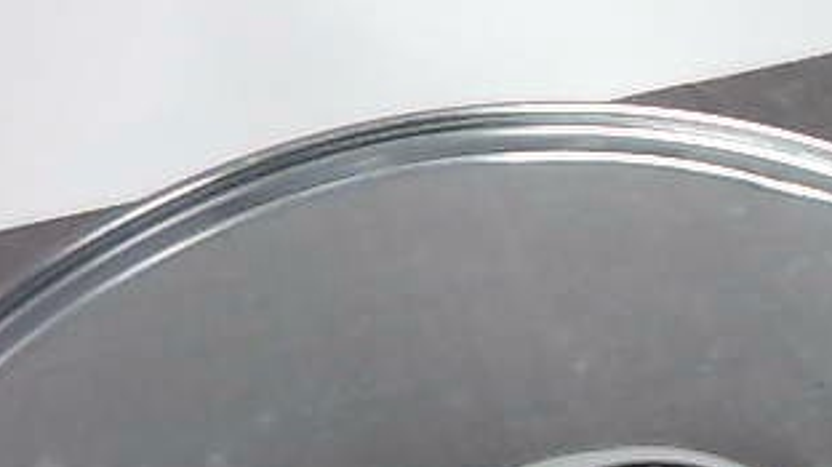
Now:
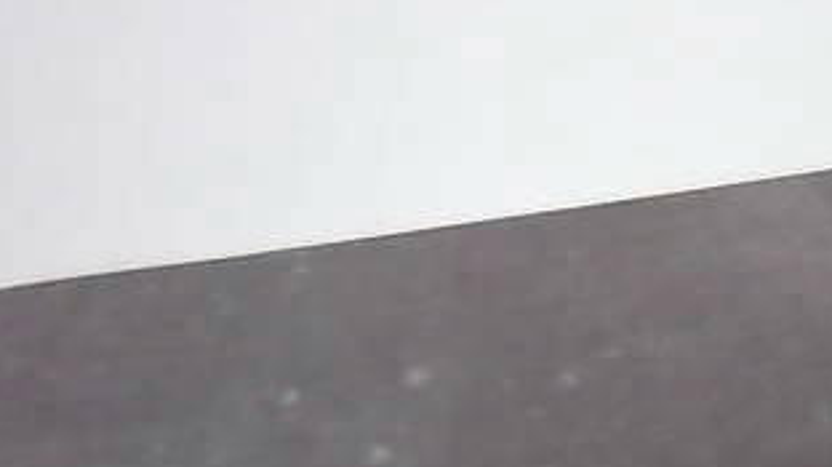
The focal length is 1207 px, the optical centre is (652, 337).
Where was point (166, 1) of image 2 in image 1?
out of view
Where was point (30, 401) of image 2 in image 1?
out of view
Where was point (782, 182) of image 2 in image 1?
hidden
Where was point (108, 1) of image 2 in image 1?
out of view
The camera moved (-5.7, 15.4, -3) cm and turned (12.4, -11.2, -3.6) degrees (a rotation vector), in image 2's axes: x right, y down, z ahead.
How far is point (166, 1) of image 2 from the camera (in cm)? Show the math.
In image 1: out of view, so can't triangulate
Estimated depth ≈ 69.7 cm
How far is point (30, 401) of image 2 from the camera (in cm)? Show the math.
In image 1: out of view, so can't triangulate
Estimated depth ≈ 63.6 cm
